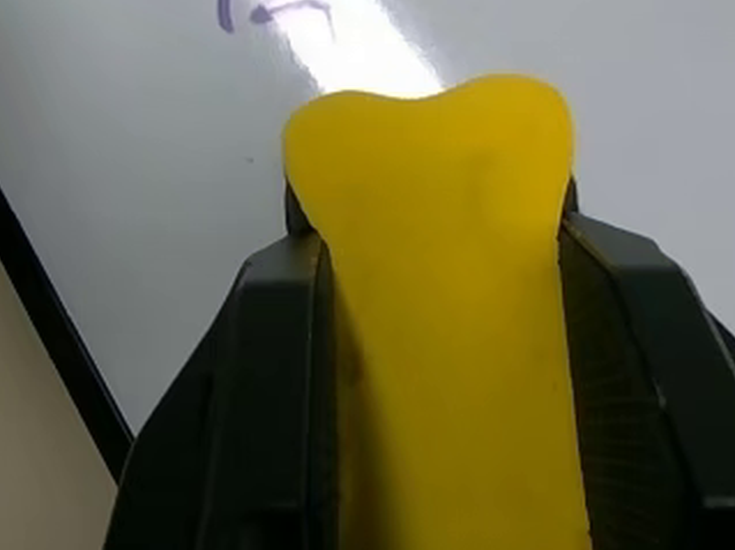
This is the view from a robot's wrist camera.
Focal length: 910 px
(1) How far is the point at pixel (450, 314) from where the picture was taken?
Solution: 9.1cm.
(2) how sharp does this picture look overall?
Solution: a bit soft and blurry
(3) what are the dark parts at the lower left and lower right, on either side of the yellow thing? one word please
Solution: gripper
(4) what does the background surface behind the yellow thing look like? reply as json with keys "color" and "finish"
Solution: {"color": "white", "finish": "glossy"}
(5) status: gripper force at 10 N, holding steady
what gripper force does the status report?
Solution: 10 N
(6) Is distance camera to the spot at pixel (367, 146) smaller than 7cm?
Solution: No.
